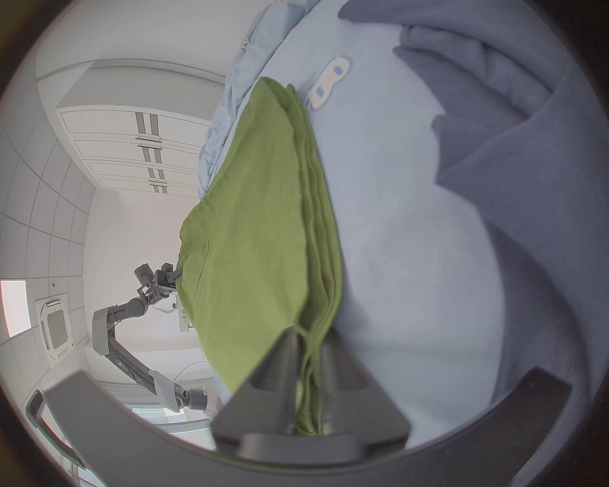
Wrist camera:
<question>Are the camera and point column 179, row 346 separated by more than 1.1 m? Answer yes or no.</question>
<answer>yes</answer>
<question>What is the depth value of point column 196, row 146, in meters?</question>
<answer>I'd say 1.149 m.</answer>
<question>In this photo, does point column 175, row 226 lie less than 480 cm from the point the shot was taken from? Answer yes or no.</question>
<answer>yes</answer>
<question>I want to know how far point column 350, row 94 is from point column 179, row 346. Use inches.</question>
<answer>164.7 in or so.</answer>
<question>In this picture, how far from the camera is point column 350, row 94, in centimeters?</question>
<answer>Approximately 6.9 cm.</answer>
